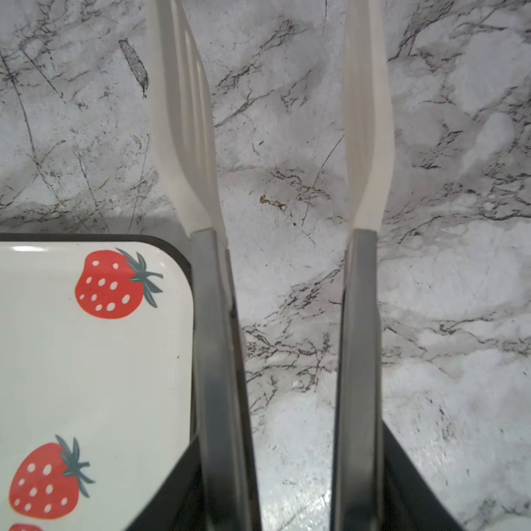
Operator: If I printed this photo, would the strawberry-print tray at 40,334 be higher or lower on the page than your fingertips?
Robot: The strawberry-print tray at 40,334 is higher in the photo.
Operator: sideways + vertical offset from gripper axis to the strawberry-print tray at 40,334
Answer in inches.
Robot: Move the gripper 7 in to the left and 2 in down.
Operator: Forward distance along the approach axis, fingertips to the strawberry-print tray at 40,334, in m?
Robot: Estimated 0.10 m.
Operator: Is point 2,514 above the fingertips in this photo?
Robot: No.
